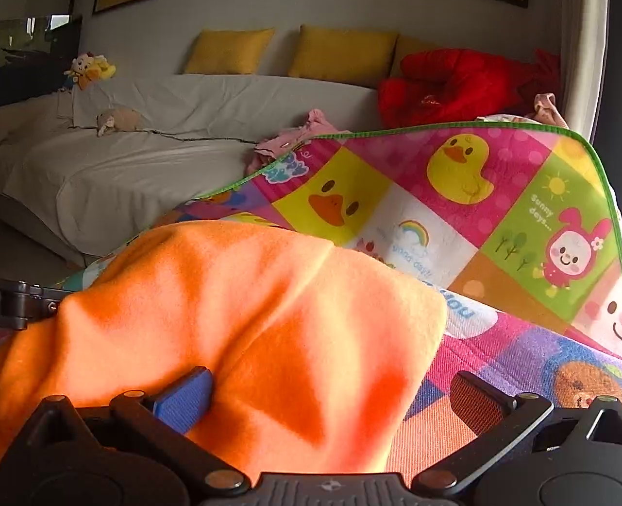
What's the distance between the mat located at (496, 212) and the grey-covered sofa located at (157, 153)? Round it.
39 inches
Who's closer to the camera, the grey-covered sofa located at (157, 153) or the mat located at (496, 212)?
the mat
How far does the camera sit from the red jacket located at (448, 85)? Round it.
36 inches
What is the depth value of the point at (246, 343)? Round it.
5 inches
